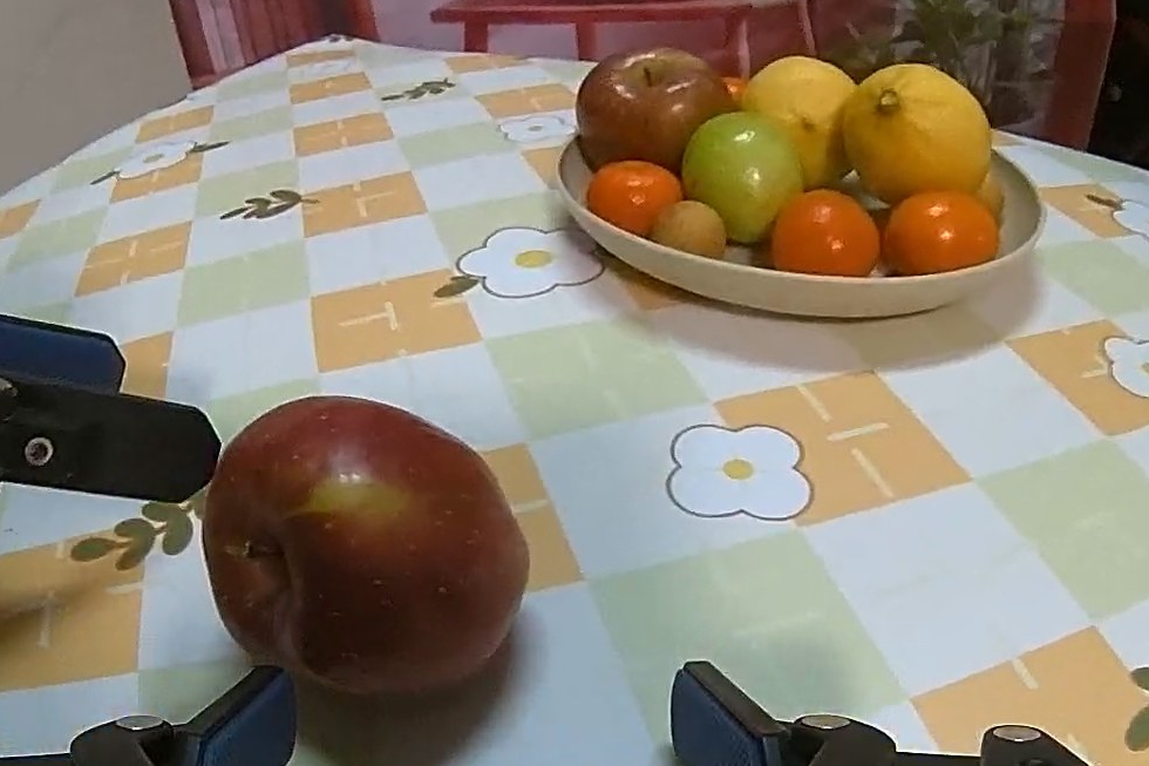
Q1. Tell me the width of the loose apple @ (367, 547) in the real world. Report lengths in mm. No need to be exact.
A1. 66 mm

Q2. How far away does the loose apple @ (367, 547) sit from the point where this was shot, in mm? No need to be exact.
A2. 154 mm

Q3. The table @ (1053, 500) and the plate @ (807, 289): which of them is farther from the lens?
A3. the plate

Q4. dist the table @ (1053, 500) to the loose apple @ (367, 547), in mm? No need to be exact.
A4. 182 mm

